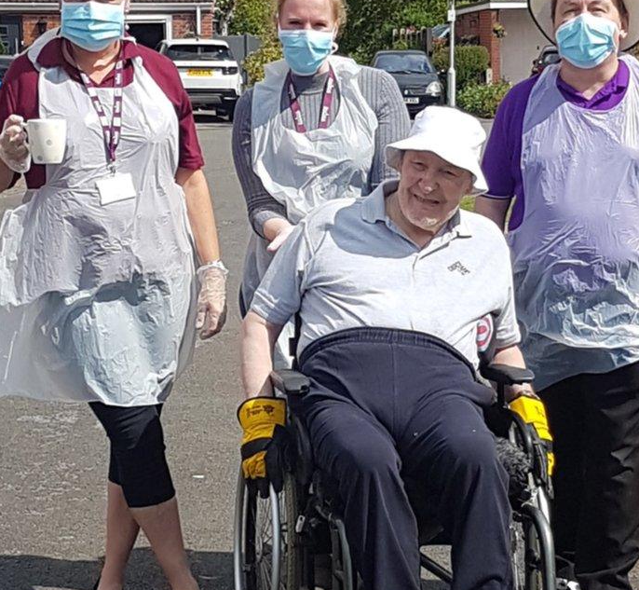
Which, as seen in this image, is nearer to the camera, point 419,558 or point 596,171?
point 419,558

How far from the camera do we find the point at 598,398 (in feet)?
17.0

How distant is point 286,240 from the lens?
194 inches

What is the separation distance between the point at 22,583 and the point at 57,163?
1684 mm

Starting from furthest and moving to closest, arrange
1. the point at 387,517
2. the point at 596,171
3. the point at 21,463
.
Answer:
the point at 21,463
the point at 596,171
the point at 387,517

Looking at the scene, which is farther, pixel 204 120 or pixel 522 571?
pixel 204 120

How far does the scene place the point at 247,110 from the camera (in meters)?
5.51

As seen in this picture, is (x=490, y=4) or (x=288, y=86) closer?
(x=288, y=86)

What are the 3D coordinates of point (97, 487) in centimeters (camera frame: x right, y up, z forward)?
(-96, -83, 701)

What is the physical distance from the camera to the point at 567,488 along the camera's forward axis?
213 inches

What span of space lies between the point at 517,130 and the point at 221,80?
34717 mm

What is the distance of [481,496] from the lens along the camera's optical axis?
13.8 feet

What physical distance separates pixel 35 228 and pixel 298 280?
0.87 m

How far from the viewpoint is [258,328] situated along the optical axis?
15.9ft

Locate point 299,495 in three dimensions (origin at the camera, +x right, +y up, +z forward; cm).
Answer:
(-6, -56, 455)

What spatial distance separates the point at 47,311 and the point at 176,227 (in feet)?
1.58

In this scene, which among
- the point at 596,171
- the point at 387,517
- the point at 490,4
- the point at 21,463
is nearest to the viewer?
the point at 387,517

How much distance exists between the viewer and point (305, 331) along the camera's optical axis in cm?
480

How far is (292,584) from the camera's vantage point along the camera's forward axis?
4417 mm

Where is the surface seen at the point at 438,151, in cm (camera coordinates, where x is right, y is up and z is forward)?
(34, 41, 465)

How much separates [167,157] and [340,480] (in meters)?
1.36

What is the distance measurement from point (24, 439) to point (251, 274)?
2.79 meters

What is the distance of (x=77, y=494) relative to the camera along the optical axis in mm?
6888
